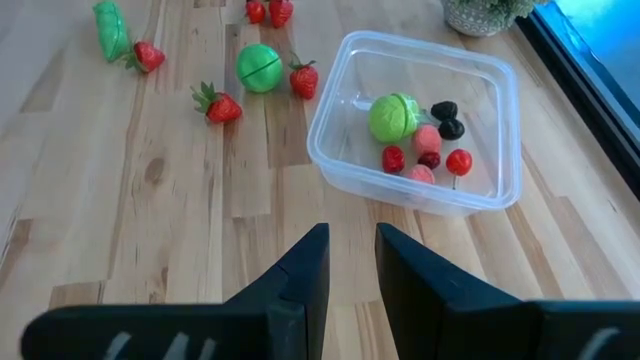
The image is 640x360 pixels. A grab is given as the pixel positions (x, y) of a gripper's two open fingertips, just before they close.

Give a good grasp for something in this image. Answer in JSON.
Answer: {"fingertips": [[130, 84], [168, 43]]}

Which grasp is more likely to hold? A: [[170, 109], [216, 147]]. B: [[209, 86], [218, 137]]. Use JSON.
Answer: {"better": "B", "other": "misses"}

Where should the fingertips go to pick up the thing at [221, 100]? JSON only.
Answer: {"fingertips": [[185, 93], [253, 125]]}

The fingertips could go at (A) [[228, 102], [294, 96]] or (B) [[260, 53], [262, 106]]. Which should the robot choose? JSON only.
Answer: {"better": "B", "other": "misses"}

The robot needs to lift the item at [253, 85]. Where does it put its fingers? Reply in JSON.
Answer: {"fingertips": [[232, 64], [289, 92]]}

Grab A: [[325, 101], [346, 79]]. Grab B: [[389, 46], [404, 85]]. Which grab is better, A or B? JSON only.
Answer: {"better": "B", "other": "too_narrow"}

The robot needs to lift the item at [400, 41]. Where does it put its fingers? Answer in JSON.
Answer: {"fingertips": [[318, 86], [354, 94]]}

